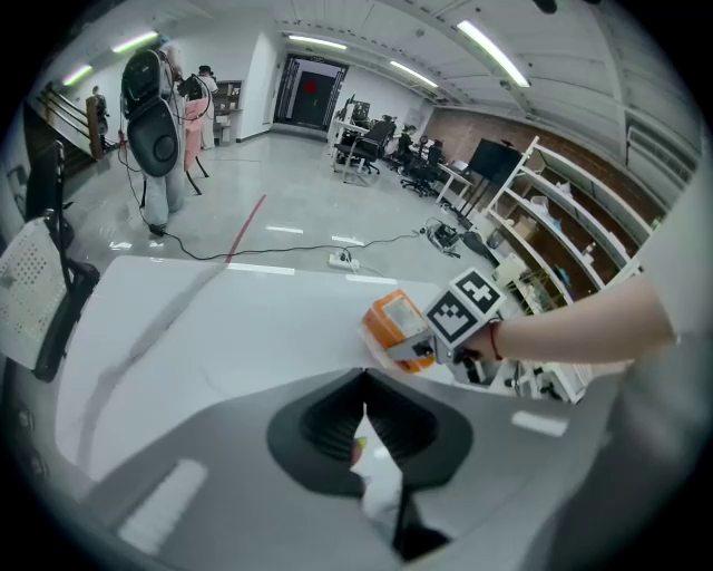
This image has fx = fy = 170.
<question>Locate a packet with one point.</question>
<answer>(394, 330)</answer>
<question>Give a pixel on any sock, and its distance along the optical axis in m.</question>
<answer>This photo doesn't show any sock.</answer>
<question>How far is the spot at pixel (399, 244) from where the picture was taken?</question>
<answer>Approx. 1.48 meters.</answer>
<question>Which one is farther, camera-wise: the spot at pixel (285, 222) or the spot at pixel (233, 329)?</question>
<answer>The spot at pixel (285, 222).</answer>
